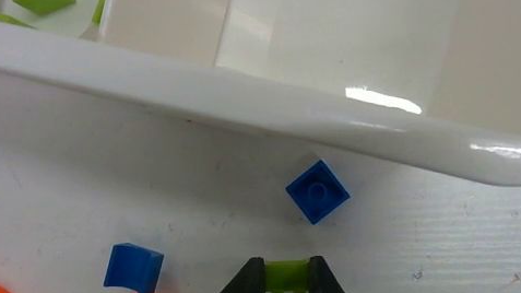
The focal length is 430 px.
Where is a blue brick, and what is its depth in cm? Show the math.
Location: (318, 190)
Opposite edges: (303, 173), (332, 210)
Span in the image = √((332 − 303)² + (210 − 173)²) = 47 px
Real span ≈ 1.6 cm
Distance = focal length × real span / span in the image = 430 × 1.6 / 47 = 14.6 cm
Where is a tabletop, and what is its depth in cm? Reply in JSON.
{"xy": [498, 273], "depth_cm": 14.6}
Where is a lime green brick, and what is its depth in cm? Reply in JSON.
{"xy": [287, 276], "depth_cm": 14.8}
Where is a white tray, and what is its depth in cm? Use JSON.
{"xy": [312, 120], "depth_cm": 5.8}
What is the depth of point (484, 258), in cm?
14.6
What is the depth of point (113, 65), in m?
0.061
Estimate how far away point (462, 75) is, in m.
0.142
